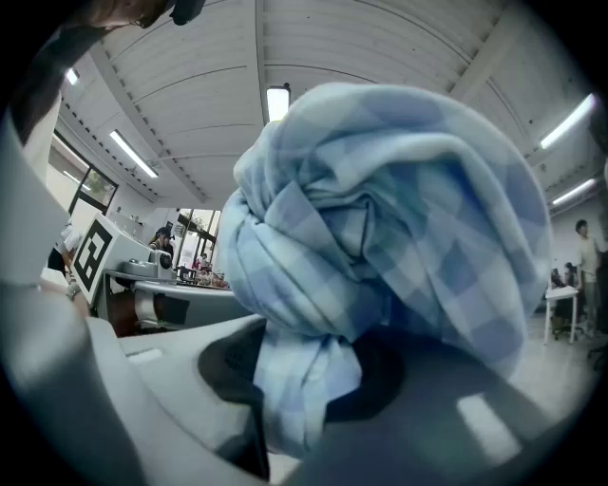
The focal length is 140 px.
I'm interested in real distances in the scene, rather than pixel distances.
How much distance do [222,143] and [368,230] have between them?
98.62 inches

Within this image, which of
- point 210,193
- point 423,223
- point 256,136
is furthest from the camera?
point 210,193

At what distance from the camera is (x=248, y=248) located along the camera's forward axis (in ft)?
0.232

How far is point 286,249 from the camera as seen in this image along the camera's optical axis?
66 mm

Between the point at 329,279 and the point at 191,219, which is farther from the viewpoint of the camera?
the point at 191,219

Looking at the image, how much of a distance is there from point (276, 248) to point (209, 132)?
250.3 centimetres

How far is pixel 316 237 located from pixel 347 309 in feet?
0.123

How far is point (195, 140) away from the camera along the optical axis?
157.1 cm

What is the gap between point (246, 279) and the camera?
2.71 inches

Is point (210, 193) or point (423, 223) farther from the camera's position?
point (210, 193)

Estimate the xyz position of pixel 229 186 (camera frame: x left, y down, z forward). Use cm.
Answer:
(146.1, -111.3, 251.3)

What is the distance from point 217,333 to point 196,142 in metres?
2.739

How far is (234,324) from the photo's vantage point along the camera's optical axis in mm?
78

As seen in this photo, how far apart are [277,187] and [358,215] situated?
4.5cm

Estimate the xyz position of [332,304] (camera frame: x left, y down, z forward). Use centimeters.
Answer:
(-1.3, 2.8, 6.2)

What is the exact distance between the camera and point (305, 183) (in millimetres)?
71

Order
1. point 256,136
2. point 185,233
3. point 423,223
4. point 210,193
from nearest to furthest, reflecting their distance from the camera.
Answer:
point 423,223, point 256,136, point 210,193, point 185,233

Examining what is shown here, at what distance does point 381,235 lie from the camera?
65 millimetres

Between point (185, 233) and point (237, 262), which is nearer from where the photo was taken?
point (237, 262)

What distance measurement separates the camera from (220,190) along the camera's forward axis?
261.9 centimetres

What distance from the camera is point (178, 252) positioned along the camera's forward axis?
11.246ft

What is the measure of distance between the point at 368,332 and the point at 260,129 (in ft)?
7.157

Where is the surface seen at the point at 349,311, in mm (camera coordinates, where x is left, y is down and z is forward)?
(-22, 33, 64)
